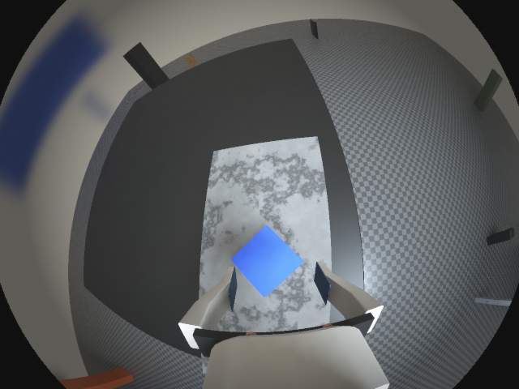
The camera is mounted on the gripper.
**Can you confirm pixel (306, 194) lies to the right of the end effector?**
Yes.

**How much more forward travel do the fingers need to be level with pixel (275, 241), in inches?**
5.7 in.

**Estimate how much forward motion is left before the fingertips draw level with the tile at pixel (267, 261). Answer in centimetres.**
13.1 cm.

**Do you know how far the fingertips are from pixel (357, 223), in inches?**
7.8 in.

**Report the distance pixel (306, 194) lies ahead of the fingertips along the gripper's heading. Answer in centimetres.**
17.5 cm.

